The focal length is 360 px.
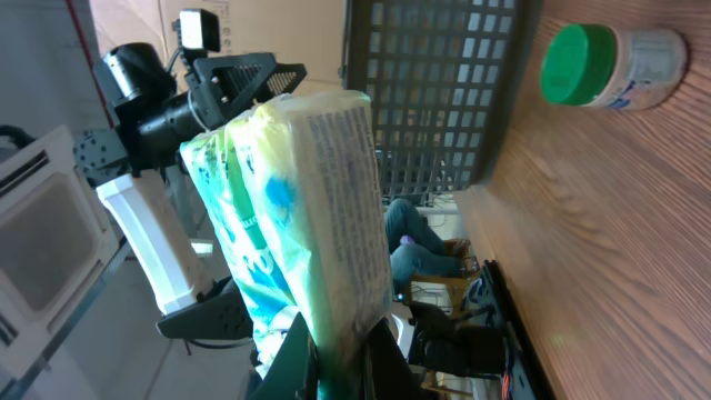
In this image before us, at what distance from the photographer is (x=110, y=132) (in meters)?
0.418

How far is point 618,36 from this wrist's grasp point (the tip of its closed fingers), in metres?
0.325

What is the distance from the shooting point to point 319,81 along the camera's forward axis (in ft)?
2.789

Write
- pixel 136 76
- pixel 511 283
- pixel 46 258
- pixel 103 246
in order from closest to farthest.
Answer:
1. pixel 136 76
2. pixel 511 283
3. pixel 46 258
4. pixel 103 246

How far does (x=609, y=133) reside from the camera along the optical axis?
0.364 meters

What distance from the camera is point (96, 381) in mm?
2751

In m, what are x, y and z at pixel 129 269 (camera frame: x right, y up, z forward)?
(-1.985, -0.635, 3.187)

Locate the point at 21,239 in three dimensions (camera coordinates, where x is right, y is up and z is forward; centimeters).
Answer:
(-166.0, -20.7, 179.3)

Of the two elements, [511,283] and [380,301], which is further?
[511,283]

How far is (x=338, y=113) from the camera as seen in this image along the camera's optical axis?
0.075 meters

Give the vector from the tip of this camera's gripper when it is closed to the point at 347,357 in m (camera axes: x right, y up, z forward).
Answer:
(-0.001, 0.000, -0.017)

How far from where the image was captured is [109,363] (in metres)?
2.888

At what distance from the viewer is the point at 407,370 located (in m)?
0.063

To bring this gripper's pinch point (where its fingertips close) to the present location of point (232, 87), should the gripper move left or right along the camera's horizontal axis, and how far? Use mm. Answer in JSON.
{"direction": "left", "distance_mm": 120}

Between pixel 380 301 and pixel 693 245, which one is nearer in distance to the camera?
pixel 380 301

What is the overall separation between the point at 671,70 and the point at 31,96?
3.350m

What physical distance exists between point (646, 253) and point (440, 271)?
1894 millimetres

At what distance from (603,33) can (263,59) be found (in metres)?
0.293

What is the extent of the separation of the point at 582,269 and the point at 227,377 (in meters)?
4.027

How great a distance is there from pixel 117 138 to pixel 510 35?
21.05 inches

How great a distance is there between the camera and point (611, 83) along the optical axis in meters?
0.287

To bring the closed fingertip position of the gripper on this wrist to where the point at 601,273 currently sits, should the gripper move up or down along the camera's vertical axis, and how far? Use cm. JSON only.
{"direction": "down", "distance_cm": 4.2}

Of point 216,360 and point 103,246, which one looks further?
point 216,360

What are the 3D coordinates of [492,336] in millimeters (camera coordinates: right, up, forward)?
(193, -190, 494)

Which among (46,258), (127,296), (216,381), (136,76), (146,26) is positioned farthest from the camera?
(216,381)

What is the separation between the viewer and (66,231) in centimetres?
206.5

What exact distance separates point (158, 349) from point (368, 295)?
4214 mm
